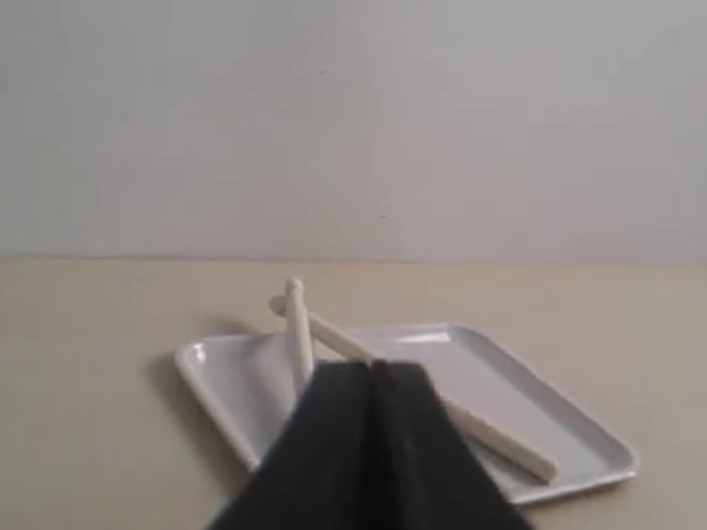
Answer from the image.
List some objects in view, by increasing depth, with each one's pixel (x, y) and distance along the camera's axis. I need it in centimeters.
- white tray: [244, 383], 60.2 cm
- beige wooden stick: [472, 424], 60.7 cm
- beige wooden stick: [299, 340], 61.9 cm

